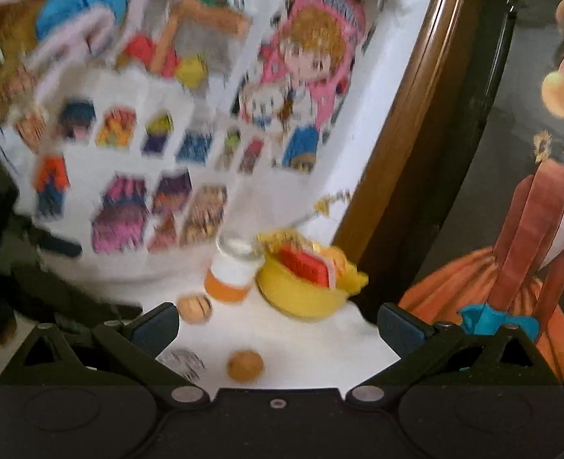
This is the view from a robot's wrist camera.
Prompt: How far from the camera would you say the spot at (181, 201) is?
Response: Roughly 41.3 cm from the viewpoint.

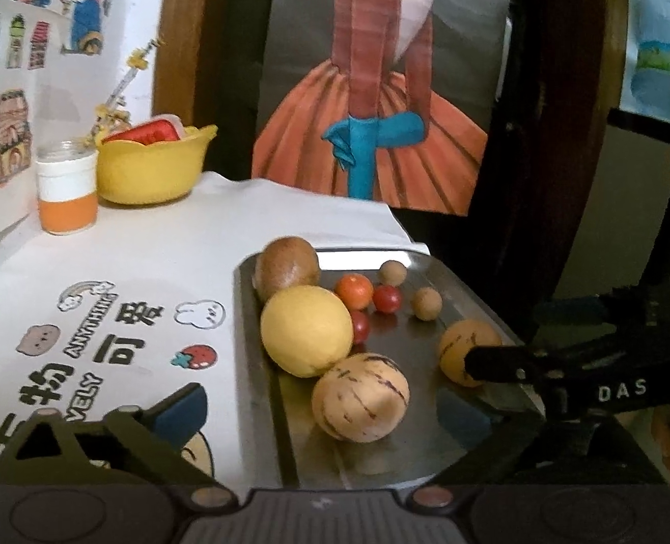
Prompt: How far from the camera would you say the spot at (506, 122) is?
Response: Roughly 90.9 cm from the viewpoint.

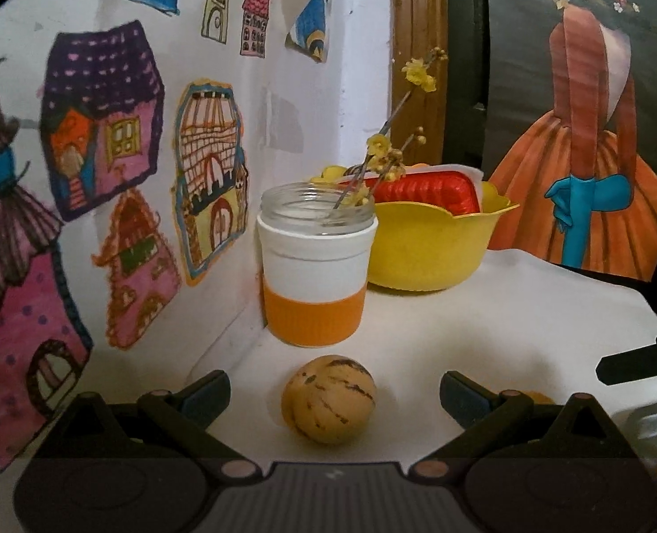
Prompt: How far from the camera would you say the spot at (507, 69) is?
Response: Roughly 50.5 cm from the viewpoint.

